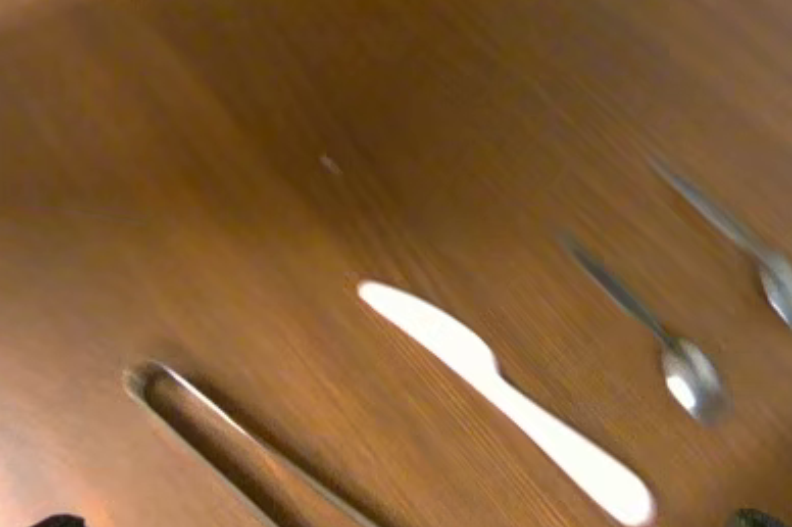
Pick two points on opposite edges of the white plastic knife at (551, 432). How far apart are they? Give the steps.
Physical size ≈ 17.9 cm
Endpoints: (379, 282), (652, 519)
Size in pixels = sqrt((652 - 379)^2 + (519 - 282)^2) = 362 px
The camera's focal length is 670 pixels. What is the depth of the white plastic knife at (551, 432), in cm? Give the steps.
Distance = focal length * physical size / size in pixels = 670 * 17.9 / 362 = 33.1 cm
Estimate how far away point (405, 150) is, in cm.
40.4
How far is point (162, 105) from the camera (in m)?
0.413
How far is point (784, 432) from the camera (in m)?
0.330
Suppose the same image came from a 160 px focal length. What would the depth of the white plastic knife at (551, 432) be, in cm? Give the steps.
Distance = focal length * physical size / size in pixels = 160 * 17.9 / 362 = 7.9 cm
